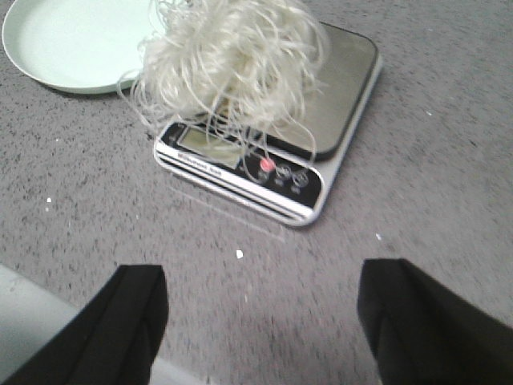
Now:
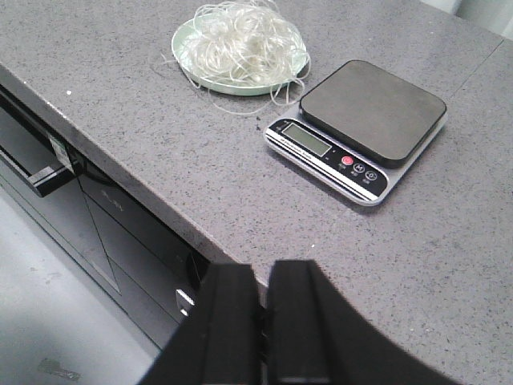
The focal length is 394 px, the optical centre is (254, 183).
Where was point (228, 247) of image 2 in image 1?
hidden
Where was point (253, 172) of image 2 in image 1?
[154, 208]
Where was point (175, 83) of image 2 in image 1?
[25, 95]
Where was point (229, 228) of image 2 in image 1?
hidden
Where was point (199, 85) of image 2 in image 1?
[57, 91]
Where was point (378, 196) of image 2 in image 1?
[313, 208]
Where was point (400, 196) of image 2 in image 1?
[341, 190]
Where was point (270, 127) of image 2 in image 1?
[161, 138]
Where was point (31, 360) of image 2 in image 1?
hidden
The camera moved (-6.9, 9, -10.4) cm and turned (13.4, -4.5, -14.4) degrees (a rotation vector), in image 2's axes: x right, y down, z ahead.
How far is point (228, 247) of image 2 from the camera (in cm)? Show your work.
Same point in image 1: hidden, so can't triangulate
Estimated depth: about 36.4 cm
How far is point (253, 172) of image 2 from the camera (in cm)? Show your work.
Same point in image 1: (154, 208)
Lens distortion: small
With the camera's turn undone = (154, 208) rotated by (-13.4, 4.5, 14.4) degrees = (168, 279)
Parallax in y = 279 - 172 = 107 px
Pixels from centre = 279 - 183 = 96 px
Depth = (focal length * move down - pixels from centre * move ahead) / parallax = (394 * 9 - 96 * (-10.4)) / 107 = (3546 - (-998.4)) / 107 = 4544.4 / 107 = 42.5 cm
